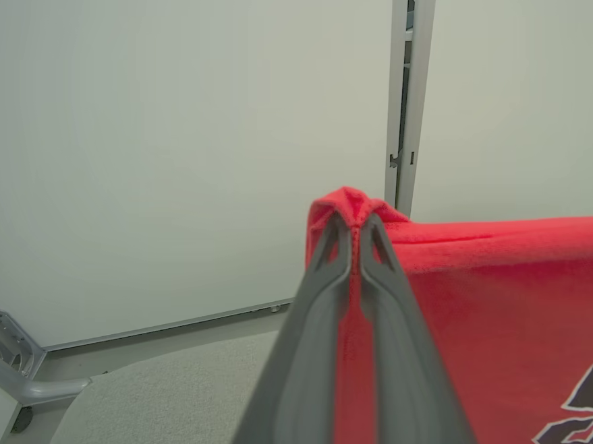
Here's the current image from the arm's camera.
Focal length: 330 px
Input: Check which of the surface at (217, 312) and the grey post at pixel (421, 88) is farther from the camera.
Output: The surface at (217, 312).
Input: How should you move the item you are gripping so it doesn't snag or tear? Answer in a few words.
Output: Lift it gently, without yanking
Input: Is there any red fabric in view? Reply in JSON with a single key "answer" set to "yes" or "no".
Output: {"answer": "yes"}
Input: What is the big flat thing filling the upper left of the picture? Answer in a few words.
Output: A large white panel
